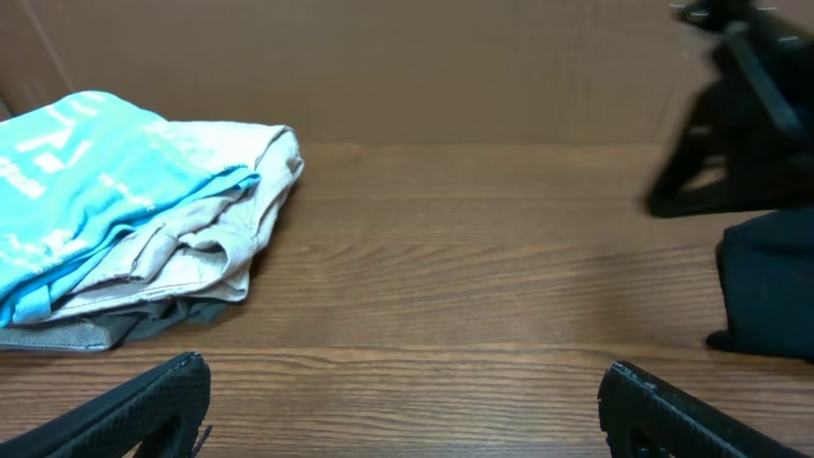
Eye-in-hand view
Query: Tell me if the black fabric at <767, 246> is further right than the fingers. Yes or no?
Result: Yes.
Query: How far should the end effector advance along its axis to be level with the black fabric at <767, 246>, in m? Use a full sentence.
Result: Projected onto the approach axis, the distance from the fingertips to the black fabric at <767, 246> comes to 0.272m.
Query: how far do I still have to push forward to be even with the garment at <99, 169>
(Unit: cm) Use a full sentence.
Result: Looking down the gripper's axis, the fingertips are behind the garment at <99, 169> by 24.2cm.
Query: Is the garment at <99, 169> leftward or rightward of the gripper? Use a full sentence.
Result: Relative to the gripper, the garment at <99, 169> is on the left.
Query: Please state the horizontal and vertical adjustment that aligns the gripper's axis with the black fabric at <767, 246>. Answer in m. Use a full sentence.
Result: The alignment correction needed for the black fabric at <767, 246> in gripper coordinates is 0.340m to the right and 0.112m down.
